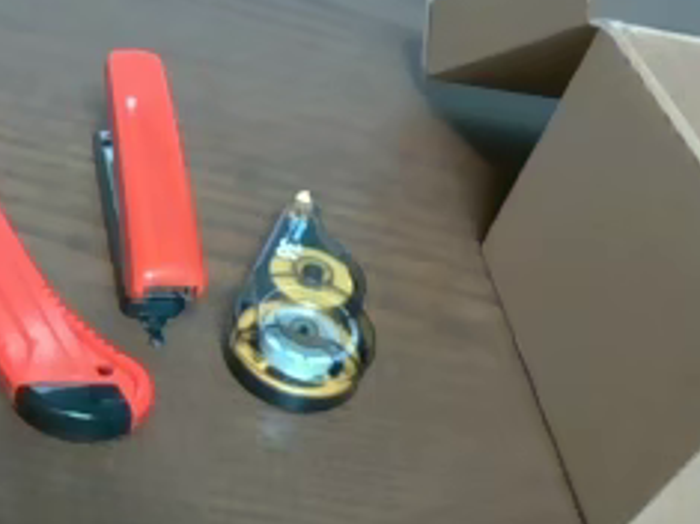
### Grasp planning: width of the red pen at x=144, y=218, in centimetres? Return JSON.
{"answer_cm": 2.5}

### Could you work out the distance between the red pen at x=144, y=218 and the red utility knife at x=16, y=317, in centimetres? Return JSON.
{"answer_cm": 4.9}

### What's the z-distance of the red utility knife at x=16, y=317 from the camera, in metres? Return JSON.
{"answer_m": 0.278}

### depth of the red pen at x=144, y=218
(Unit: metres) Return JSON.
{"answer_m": 0.294}

